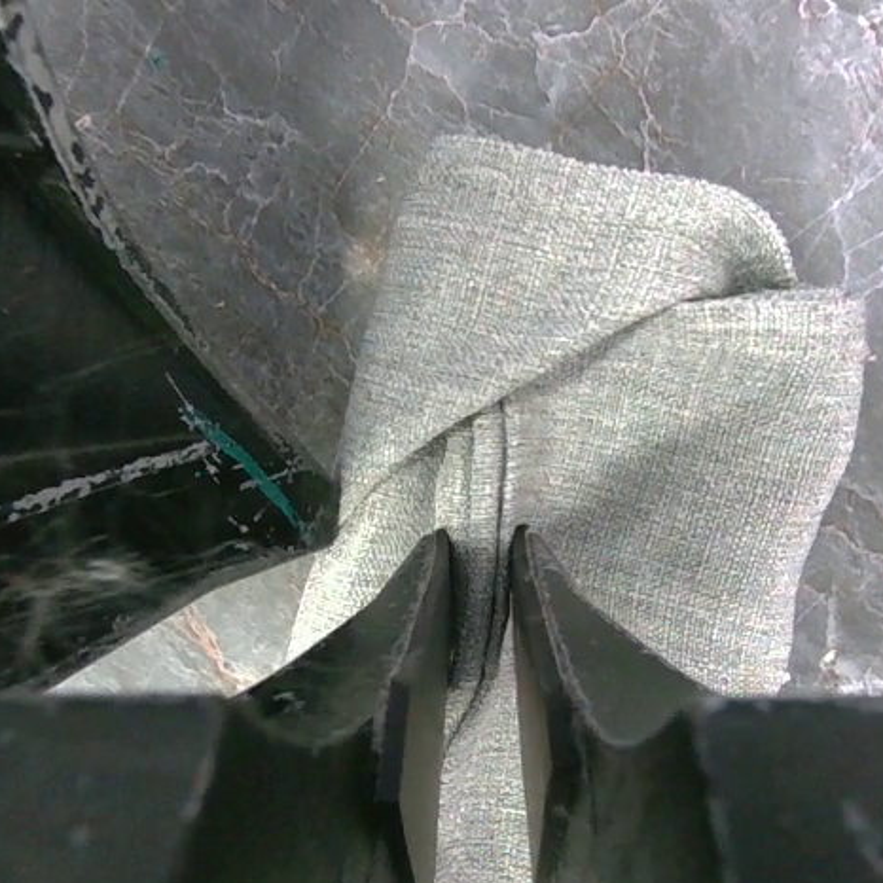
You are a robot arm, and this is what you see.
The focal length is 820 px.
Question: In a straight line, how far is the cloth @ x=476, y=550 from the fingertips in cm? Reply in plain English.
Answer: About 0.7cm.

